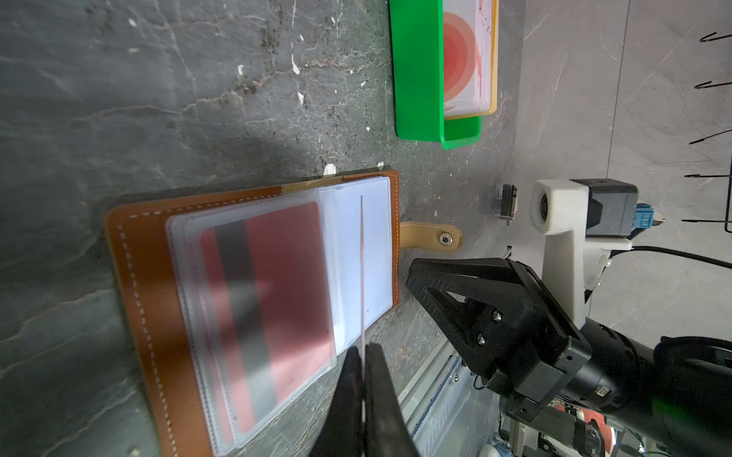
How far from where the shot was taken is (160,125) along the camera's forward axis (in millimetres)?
86

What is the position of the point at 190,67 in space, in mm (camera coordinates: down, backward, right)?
(-50, -91, -63)

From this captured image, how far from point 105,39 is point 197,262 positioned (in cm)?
6.8

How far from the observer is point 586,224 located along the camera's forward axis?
0.511ft

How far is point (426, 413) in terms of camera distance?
29.7 centimetres

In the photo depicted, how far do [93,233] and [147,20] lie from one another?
64mm

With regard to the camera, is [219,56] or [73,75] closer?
[73,75]

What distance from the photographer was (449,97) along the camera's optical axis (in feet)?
0.589

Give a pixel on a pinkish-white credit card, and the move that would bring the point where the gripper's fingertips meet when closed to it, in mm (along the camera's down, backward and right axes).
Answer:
(362,276), offset (-14, -73, -1)

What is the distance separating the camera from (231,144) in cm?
10.4

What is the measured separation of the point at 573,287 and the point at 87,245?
0.765 ft

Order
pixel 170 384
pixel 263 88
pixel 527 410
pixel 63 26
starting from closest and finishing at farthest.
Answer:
pixel 63 26 < pixel 170 384 < pixel 263 88 < pixel 527 410

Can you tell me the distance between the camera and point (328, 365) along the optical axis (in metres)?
0.145

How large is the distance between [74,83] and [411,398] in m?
0.318

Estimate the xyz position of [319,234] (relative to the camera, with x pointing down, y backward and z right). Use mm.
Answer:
(9, -134, -24)

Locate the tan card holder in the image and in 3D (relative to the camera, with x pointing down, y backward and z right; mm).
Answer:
(158, 296), at (25, -85, -69)

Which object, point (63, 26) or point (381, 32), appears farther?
point (381, 32)

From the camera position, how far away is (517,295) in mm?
172

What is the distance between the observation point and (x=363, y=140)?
0.168 metres
